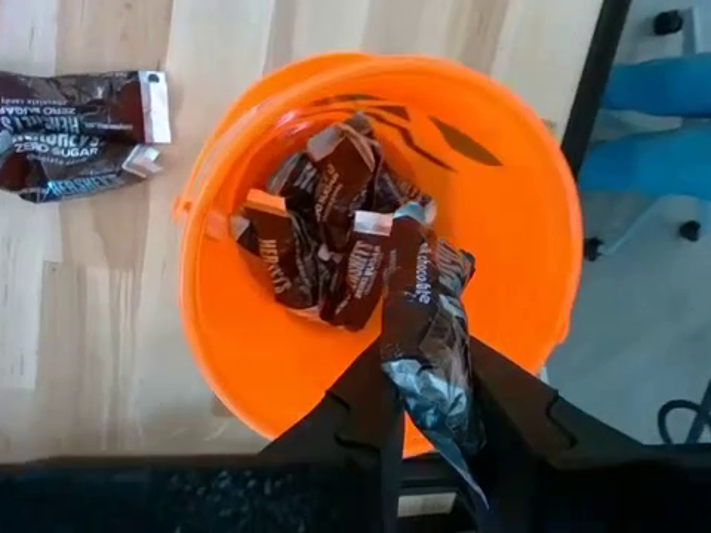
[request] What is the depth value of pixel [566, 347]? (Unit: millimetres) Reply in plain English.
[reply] It's about 1444mm away.
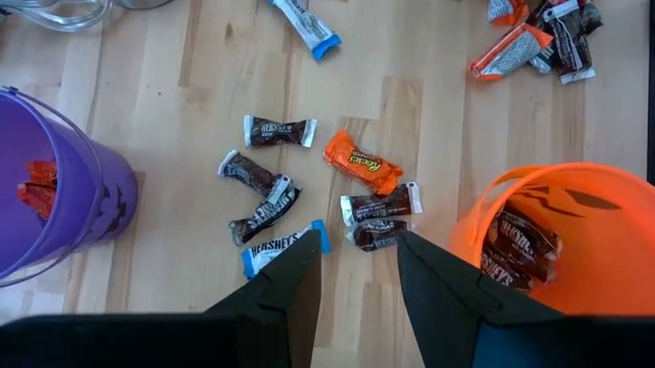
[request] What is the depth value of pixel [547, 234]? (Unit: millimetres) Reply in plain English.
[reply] It's about 310mm away.
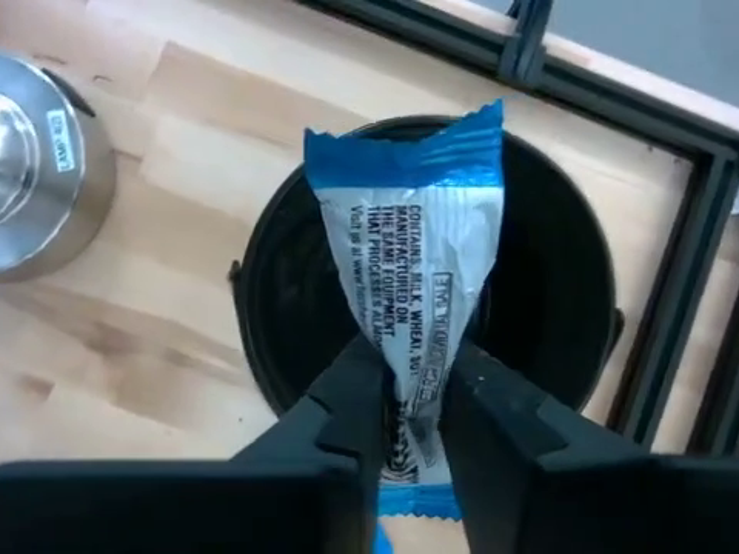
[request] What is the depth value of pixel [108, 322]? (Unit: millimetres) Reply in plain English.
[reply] It's about 302mm away.
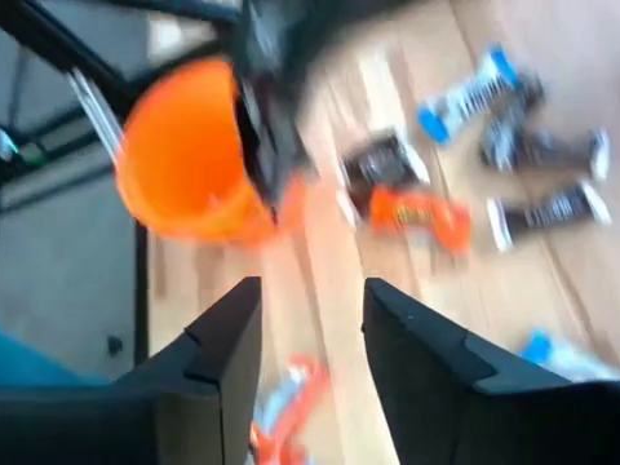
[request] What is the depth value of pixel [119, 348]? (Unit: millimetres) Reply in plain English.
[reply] It's about 1421mm away.
